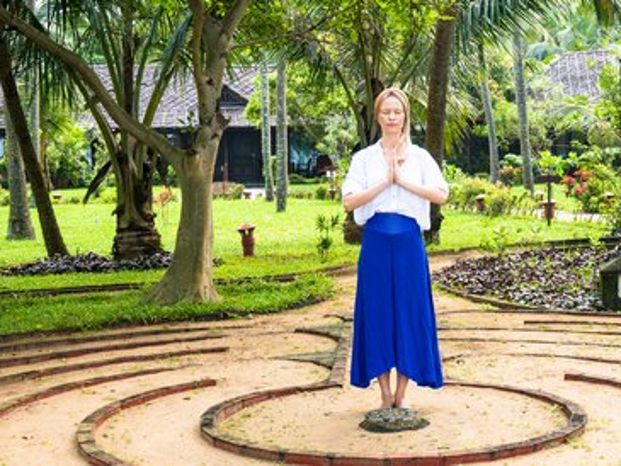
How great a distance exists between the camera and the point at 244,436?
726cm

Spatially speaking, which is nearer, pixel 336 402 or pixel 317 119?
pixel 336 402

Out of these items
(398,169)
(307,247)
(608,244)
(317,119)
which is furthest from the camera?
(317,119)

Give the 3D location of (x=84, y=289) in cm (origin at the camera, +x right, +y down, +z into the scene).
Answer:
(-251, 63, 1465)

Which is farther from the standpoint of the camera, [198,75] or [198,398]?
[198,75]

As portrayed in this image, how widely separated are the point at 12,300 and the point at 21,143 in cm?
372

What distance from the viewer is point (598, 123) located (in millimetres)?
32549

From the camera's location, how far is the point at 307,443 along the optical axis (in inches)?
277

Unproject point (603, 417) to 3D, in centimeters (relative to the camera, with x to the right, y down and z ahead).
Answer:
(172, 109, 756)

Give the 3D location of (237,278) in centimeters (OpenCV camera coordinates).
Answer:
(-85, 53, 1532)

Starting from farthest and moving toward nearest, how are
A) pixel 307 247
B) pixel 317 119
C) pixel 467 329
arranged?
pixel 317 119 → pixel 307 247 → pixel 467 329

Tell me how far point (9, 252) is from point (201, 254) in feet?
28.1

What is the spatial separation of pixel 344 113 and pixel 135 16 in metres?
21.5

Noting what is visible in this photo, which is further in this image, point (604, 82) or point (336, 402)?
point (604, 82)

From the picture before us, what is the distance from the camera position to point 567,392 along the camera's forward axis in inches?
329

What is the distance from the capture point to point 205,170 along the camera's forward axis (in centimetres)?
1259

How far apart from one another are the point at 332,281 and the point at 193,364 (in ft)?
16.7

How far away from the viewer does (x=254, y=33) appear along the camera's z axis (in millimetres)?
16607

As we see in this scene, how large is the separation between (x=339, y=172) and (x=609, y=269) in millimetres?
20076

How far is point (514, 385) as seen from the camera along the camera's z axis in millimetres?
8565

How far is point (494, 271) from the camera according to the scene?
15146 mm

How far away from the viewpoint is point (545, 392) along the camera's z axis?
8173 mm

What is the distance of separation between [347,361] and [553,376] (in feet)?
5.19
